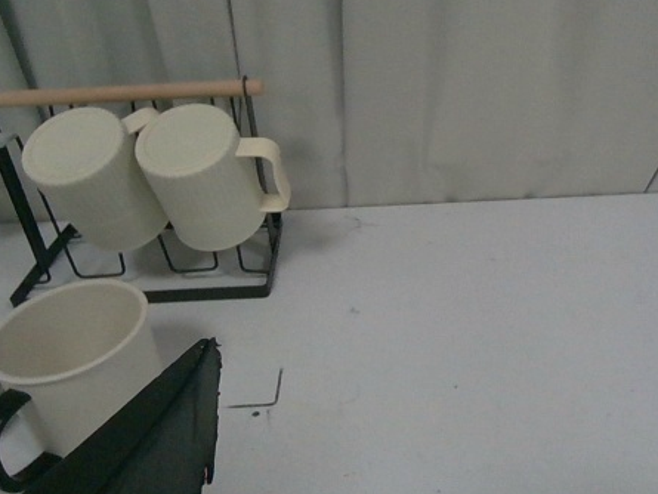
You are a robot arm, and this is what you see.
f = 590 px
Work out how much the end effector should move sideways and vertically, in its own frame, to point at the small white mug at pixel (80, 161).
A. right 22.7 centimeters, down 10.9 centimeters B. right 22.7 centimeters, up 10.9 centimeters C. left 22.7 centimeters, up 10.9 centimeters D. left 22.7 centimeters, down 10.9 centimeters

D

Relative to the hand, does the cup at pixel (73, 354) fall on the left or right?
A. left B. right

A

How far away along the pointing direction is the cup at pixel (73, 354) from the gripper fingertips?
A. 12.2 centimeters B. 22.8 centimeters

B

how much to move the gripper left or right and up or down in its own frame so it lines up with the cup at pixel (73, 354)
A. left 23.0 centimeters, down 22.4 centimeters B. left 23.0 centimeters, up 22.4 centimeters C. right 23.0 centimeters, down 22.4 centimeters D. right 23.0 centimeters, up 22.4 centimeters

A

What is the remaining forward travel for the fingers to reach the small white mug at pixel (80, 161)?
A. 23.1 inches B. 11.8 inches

B

